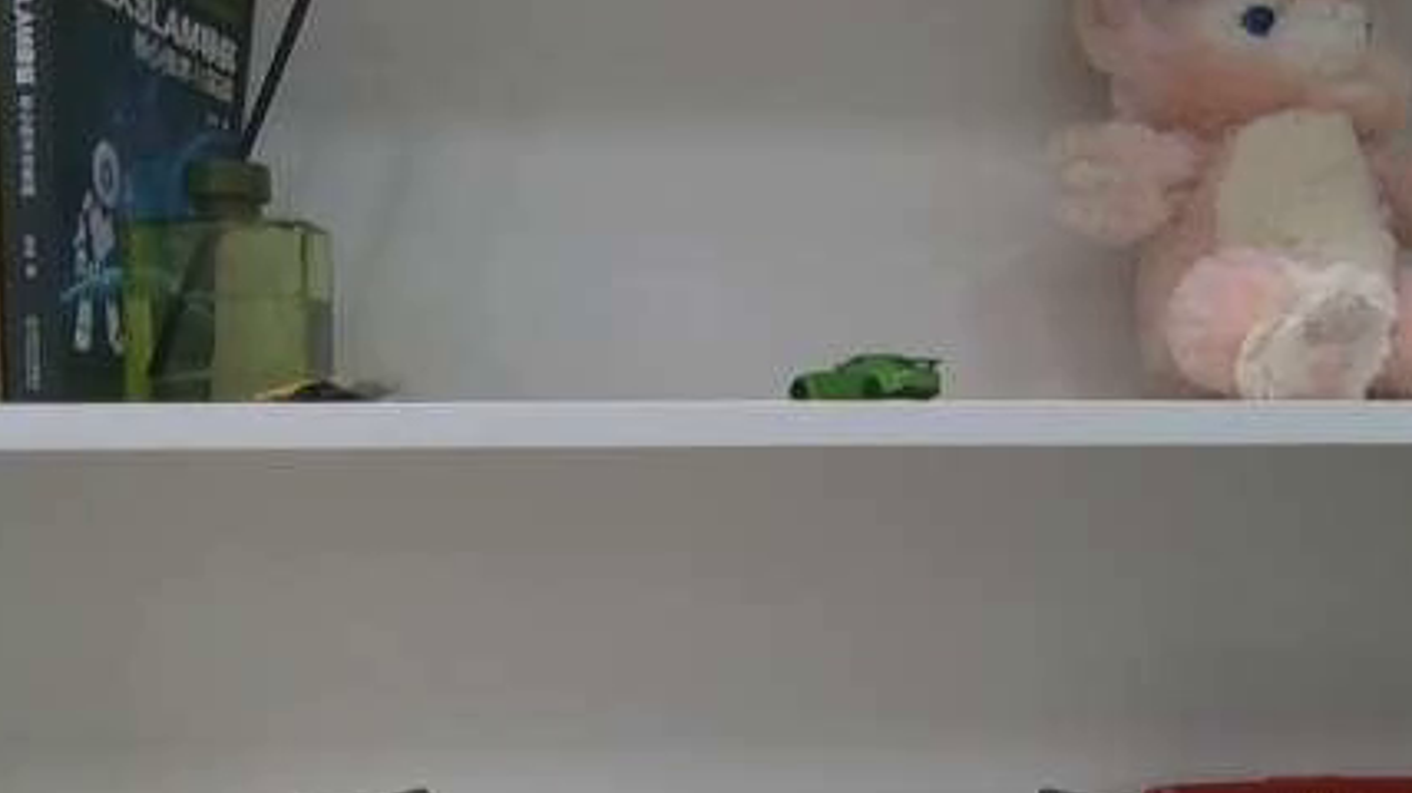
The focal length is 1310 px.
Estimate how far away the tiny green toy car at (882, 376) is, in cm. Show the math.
Real span ~ 6.9 cm
Edge pixels: (801, 376), (937, 376)
Apparent span = 937 - 801 = 136 px
Distance = focal length * real span / apparent span = 1310 * 6.9 / 136 = 66.5 cm
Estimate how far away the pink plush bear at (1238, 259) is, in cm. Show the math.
Real span ~ 19.3 cm
Edge pixels: (1141, 341), (1407, 118)
Apparent span = sqrt((1407 - 1141)**2 + (341 - 118)**2) = 347 px
Distance = focal length * real span / apparent span = 1310 * 19.3 / 347 = 72.9 cm
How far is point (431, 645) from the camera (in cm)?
76.9
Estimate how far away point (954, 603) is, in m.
0.789
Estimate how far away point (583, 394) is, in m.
0.764
